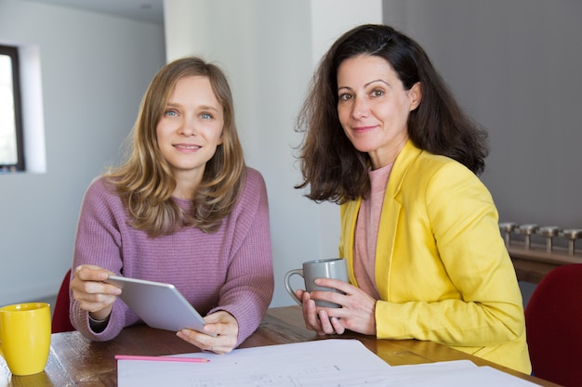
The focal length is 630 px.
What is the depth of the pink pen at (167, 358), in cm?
102.0
